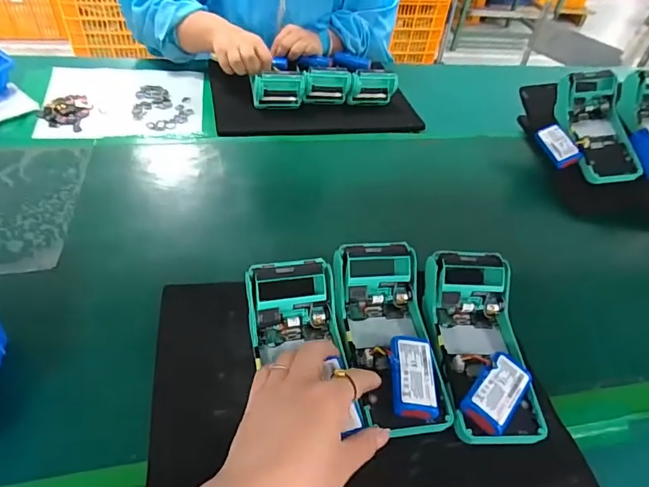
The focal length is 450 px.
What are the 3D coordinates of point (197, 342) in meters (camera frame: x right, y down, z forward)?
(-0.115, 0.090, 0.413)

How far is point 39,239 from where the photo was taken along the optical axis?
1.610 feet

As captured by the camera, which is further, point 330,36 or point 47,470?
point 330,36

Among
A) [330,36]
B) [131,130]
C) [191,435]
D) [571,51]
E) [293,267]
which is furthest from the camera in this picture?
[571,51]

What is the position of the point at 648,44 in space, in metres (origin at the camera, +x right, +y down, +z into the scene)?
(1.426, -0.874, 2.000)

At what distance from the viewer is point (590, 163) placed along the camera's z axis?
0.639 meters

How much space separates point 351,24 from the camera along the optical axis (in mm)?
892

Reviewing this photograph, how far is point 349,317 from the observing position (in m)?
0.441

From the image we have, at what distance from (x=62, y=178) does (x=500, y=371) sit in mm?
539

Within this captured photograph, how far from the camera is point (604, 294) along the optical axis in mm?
685

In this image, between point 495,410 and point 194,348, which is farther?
point 194,348

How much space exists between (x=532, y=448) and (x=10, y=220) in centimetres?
56.7

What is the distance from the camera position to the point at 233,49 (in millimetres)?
709

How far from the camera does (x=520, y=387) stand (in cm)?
37.5

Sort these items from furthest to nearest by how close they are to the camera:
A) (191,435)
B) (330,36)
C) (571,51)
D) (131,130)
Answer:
(571,51)
(330,36)
(131,130)
(191,435)

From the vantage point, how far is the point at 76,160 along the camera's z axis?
591 millimetres

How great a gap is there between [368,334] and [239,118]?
0.455 m

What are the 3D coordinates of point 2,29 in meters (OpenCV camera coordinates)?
(-1.618, -1.078, 2.284)

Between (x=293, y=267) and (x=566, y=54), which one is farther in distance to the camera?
(x=566, y=54)

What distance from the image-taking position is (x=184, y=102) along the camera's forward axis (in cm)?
74.8

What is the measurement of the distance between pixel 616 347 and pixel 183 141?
0.693m

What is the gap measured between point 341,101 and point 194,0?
302 mm

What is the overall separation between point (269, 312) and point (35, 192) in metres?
0.351
